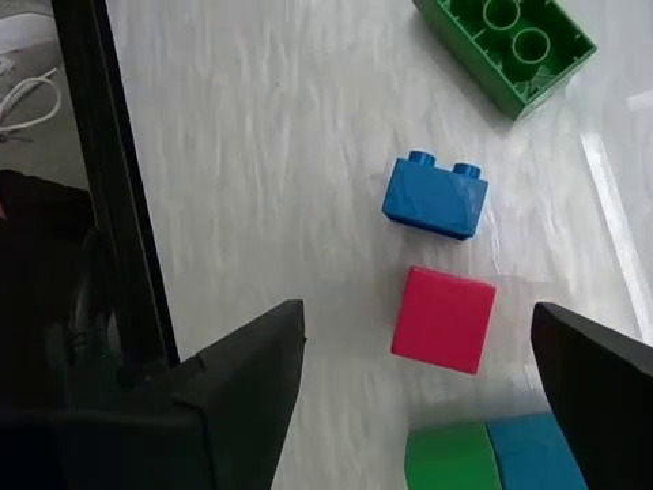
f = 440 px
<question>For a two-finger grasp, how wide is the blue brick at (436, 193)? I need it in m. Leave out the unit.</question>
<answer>0.021</answer>
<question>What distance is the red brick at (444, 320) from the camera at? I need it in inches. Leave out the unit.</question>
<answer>5.7</answer>
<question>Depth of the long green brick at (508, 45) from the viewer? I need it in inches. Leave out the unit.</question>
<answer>6.2</answer>
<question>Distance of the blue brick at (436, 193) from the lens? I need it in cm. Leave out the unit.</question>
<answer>14.3</answer>
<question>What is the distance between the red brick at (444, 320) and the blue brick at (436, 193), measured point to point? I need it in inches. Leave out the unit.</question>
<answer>1.6</answer>
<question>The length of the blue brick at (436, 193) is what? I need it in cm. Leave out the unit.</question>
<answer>3.1</answer>
